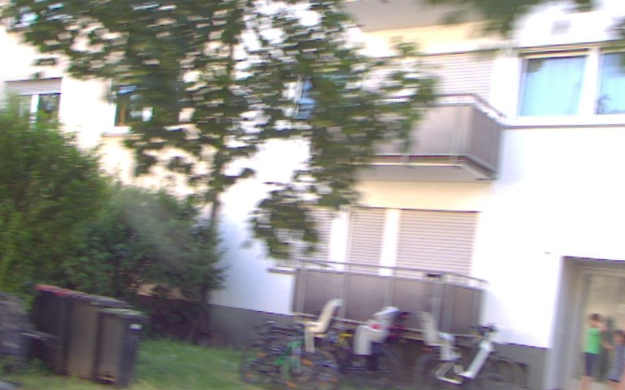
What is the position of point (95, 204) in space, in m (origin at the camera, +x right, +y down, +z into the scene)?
(-2.65, 0.12, 9.28)

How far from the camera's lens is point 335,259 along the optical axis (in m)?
14.5

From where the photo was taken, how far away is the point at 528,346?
40.0 ft

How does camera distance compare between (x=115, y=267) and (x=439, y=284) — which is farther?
(x=115, y=267)

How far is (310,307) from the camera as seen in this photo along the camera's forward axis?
13020 millimetres

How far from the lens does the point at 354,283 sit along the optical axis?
12476mm

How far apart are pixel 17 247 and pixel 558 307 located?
849 cm

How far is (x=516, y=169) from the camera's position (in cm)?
1289

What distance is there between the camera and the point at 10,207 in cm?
869

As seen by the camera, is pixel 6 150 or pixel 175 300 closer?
pixel 6 150

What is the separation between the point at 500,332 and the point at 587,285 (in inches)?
130

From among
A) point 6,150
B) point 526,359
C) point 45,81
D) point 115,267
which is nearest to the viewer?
point 45,81

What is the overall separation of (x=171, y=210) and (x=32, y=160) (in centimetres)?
529

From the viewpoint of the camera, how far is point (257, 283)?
603 inches

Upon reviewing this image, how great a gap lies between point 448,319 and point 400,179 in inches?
116

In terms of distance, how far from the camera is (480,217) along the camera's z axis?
1304 cm

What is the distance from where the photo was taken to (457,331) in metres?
11.9

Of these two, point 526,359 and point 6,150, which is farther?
point 526,359

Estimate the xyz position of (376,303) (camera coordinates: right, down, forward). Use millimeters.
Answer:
(1218, 1985, 14128)

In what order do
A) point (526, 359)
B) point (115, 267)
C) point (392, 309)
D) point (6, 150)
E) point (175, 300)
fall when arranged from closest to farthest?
1. point (6, 150)
2. point (392, 309)
3. point (526, 359)
4. point (115, 267)
5. point (175, 300)

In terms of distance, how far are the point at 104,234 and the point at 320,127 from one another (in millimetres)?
8078

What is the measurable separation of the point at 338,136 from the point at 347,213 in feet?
2.48

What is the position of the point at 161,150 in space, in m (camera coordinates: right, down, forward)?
(-1.35, -0.37, 6.85)
